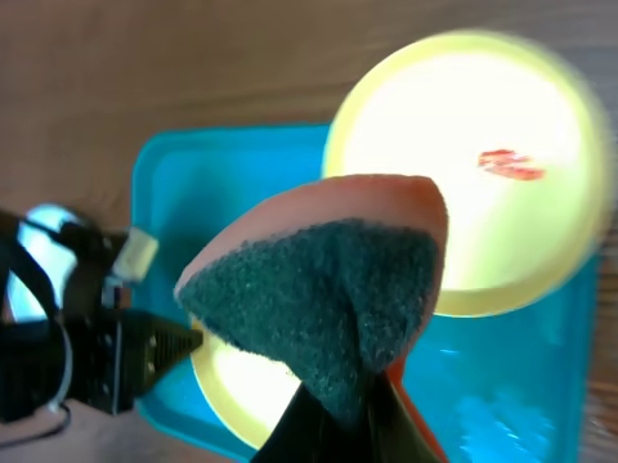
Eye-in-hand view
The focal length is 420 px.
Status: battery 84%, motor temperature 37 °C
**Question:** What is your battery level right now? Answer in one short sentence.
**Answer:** My battery is at 84%.

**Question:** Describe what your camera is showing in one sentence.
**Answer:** A gripper holds a bent sponge with a dark green side and an orange side over a blue tray with two pale yellow plates, one with a red smear on it.

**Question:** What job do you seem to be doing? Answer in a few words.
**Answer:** Wiping plates with a sponge

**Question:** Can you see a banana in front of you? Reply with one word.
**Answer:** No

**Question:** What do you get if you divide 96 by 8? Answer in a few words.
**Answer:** It's 12

**Question:** Out of pixel 149,323 and the sponge seen at 323,283, which is closer in?
**Answer:** sponge seen at 323,283

